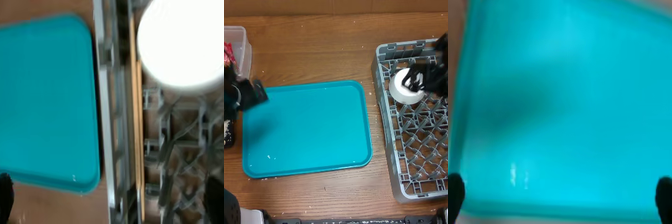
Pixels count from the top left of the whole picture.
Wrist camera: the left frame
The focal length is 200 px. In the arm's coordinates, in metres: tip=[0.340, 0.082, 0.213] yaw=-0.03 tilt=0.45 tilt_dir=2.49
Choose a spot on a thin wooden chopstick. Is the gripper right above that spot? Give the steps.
Thin wooden chopstick: at (135, 112)
Going straight down, the gripper lands at: (162, 113)
Error right in the image: about -0.035 m
Error up in the image: about 0.002 m
Image right, in the arm's axes = (cos(yaw), sin(yaw)) = (cos(-0.03), sin(-0.03)) = (1.000, -0.030)
Image up, in the arm's axes = (-sin(yaw), cos(yaw)) = (0.030, 1.000)
Move = error right * image right + error up * image up = -0.035 * (1.000, -0.030) + 0.002 * (0.030, 1.000) = (-0.035, 0.003) m
Target = tip + move = (0.340, 0.082) + (-0.035, 0.003) = (0.305, 0.085) m
Distance to move = sqrt((-0.035)^2 + 0.003^2) = 0.035 m
Lined up (within 0.02 m)? 0.035 >= 0.02, so no
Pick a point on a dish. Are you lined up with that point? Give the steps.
Dish: at (194, 40)
Going straight down, the gripper lands at: (162, 113)
Error right in the image: about 0.034 m
Error up in the image: about 0.083 m
Image right, in the arm's axes = (cos(yaw), sin(yaw)) = (cos(-0.03), sin(-0.03)) = (1.000, -0.030)
Image up, in the arm's axes = (-sin(yaw), cos(yaw)) = (0.030, 1.000)
Move = error right * image right + error up * image up = 0.034 * (1.000, -0.030) + 0.083 * (0.030, 1.000) = (0.036, 0.082) m
Target = tip + move = (0.340, 0.082) + (0.036, 0.082) = (0.376, 0.164) m
Distance to move = sqrt(0.036^2 + 0.082^2) = 0.090 m
Lined up (within 0.02 m)? 0.090 >= 0.02, so no
